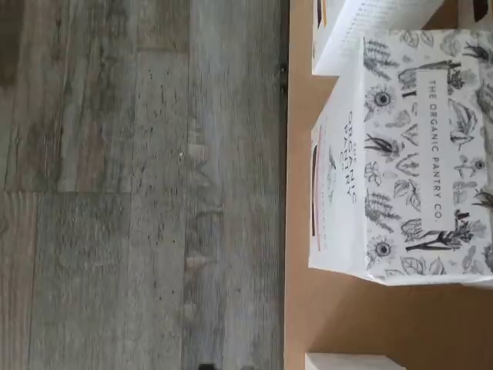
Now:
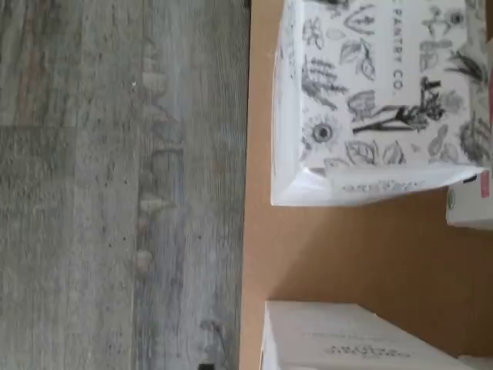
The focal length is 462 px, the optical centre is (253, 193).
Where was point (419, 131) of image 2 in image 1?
[455, 250]
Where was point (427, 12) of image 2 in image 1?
[458, 160]
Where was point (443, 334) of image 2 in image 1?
out of view
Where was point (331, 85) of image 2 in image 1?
[388, 213]
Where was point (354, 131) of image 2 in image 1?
[407, 249]
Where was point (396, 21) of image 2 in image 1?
[435, 166]
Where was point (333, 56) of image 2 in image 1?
[389, 191]
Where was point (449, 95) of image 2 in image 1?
[476, 223]
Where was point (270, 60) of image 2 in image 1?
[305, 141]
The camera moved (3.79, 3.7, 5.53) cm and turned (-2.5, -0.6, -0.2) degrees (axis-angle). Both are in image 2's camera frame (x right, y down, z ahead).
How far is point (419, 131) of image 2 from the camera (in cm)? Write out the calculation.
Same point in image 1: (455, 250)
Lens distortion: small
Without the rotation = (455, 250) rotated by (2.5, 0.6, 0.2) degrees = (460, 231)
Disparity in y = 231 - 131 = 100 px
Pixels from centre = 231 - 193 = 38 px
Depth = (focal length * move down - pixels from centre * move ahead) / disparity = (462 * 3.7 - 38 * 5.53) / 100 = (1709.4 - 210.14) / 100 = 1499.26 / 100 = 15.0 cm
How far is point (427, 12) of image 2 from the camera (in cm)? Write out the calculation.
Same point in image 1: (458, 160)
Lens distortion: small
Without the rotation = (458, 160) rotated by (2.5, 0.6, 0.2) degrees = (465, 140)
Disparity in y = 140 - 12 = 128 px
Pixels from centre = 140 - 193 = -53 px
Depth = (focal length * move down - pixels from centre * move ahead) / disparity = (462 * 3.7 - (-53) * 5.53) / 128 = (1709.4 - (-293.09)) / 128 = 2002.49 / 128 = 15.6 cm
